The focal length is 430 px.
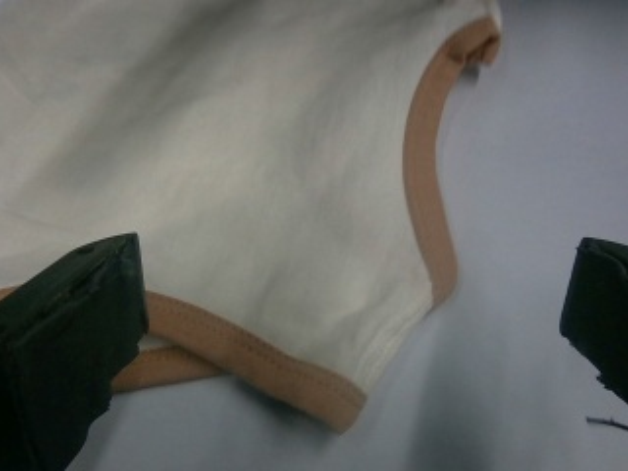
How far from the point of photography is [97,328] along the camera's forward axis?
2.83 inches

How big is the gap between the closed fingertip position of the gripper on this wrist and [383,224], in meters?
0.040

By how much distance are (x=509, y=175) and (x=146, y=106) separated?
15.1cm

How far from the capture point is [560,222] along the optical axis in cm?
14.7

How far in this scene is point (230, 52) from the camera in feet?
0.663

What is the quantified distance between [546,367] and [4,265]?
0.177 metres

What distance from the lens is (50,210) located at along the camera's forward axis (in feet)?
0.512

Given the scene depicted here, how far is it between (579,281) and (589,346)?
0.041ft

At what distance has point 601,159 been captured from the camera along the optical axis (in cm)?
16.2

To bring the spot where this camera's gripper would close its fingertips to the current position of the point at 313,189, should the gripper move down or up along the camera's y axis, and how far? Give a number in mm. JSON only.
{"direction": "up", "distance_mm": 25}

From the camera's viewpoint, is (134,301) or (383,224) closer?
(134,301)

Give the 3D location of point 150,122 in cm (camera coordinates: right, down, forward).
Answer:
(-6.9, -4.8, 17.9)

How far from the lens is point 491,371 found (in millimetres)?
122

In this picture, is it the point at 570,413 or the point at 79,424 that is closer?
the point at 79,424

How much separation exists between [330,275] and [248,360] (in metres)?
0.038

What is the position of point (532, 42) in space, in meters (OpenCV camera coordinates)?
(0.104, -0.092, 0.201)

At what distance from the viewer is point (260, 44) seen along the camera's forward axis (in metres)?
0.204

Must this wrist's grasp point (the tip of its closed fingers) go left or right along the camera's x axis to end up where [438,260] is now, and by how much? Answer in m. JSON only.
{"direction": "right", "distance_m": 0.032}

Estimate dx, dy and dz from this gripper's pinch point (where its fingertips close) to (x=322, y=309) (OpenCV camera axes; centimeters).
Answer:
(-0.7, 1.5, 2.0)

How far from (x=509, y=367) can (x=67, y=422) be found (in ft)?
0.365

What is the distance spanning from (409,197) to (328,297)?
48 millimetres

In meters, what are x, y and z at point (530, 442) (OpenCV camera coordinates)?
(0.058, 0.056, 0.113)

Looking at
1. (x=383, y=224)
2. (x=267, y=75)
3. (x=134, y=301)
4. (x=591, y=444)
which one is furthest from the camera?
(x=267, y=75)

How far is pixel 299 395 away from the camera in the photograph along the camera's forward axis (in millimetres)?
117

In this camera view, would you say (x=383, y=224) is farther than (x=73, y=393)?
Yes

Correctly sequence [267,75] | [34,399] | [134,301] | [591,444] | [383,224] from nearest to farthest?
1. [34,399]
2. [134,301]
3. [591,444]
4. [383,224]
5. [267,75]

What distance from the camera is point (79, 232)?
0.151 m
